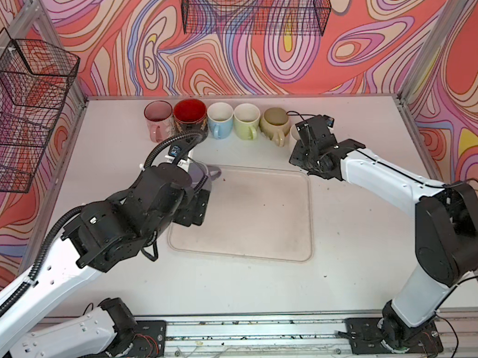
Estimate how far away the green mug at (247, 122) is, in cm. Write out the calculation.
Edges: (247, 103), (247, 141)
Actual size ≈ 11.9 cm
Size in pixels = 141 - 103 = 38 px
Focal length ≈ 340 px
Depth = focal length * actual size / size in pixels = 340 * 11.9 / 38 = 106.5 cm
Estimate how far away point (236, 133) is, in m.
1.113
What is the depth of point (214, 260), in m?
0.868
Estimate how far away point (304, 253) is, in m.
0.875
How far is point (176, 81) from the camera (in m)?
1.219
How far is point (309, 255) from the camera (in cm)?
86.8
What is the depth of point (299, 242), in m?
0.891
